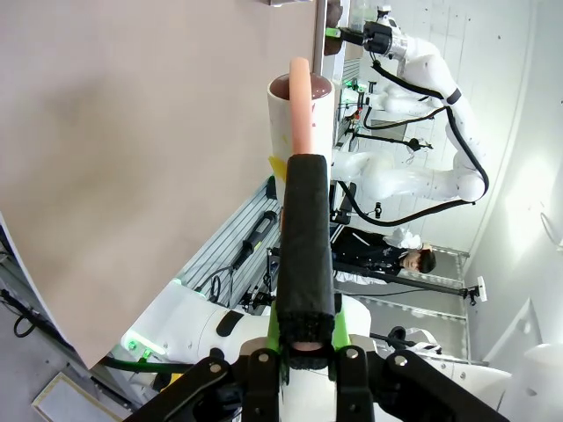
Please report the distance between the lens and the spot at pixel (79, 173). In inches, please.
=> About 8.6 inches.
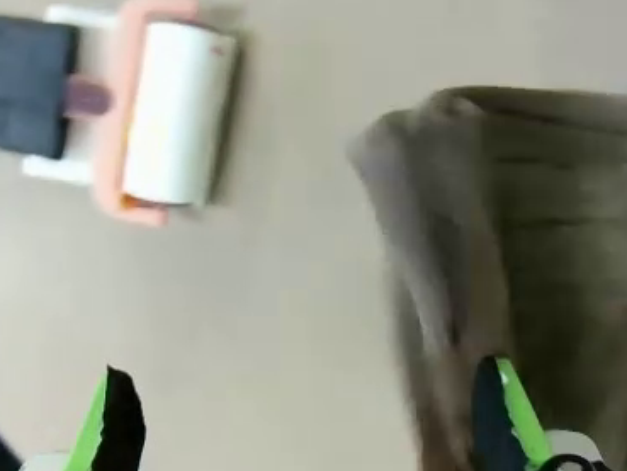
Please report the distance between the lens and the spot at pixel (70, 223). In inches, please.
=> About 19.3 inches.
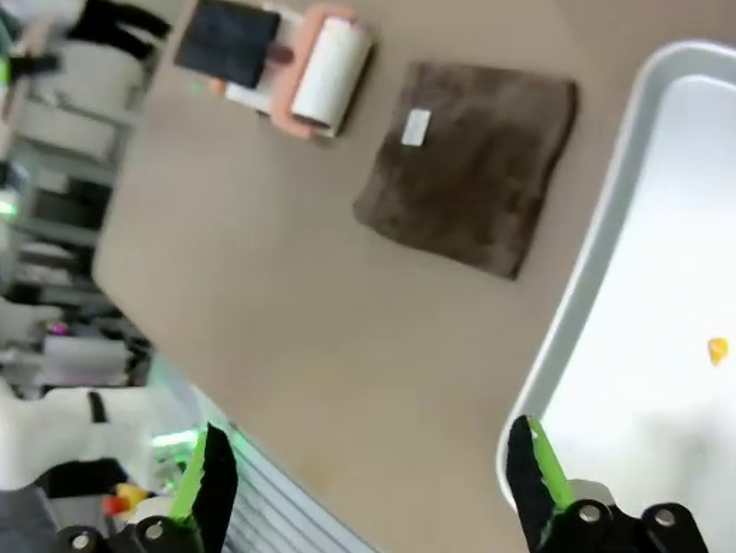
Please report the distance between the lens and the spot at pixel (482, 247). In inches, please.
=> About 15.4 inches.
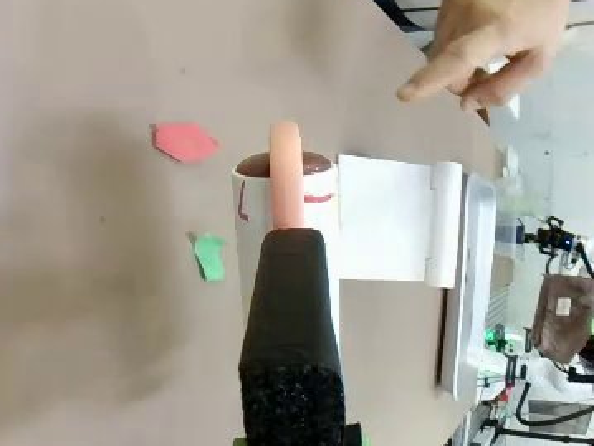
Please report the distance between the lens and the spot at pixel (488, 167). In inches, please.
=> About 47.2 inches.
